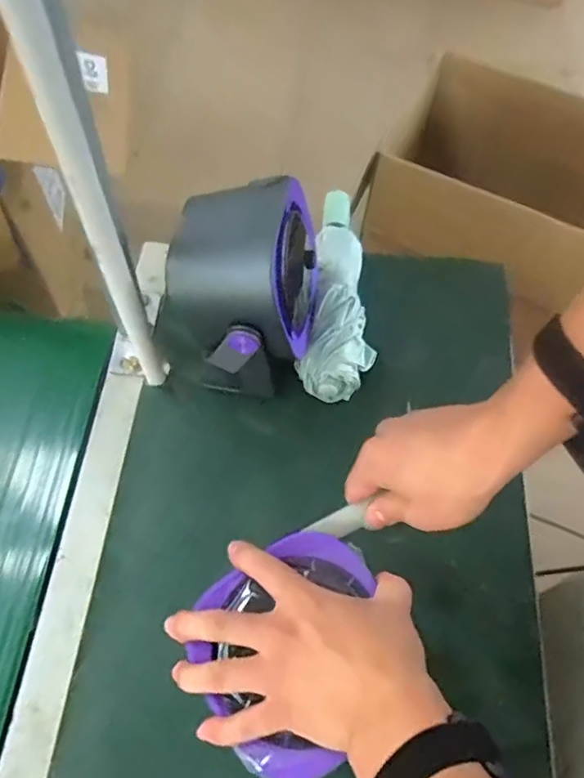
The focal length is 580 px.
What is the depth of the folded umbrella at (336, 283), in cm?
66.1
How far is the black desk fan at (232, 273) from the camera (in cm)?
56.6
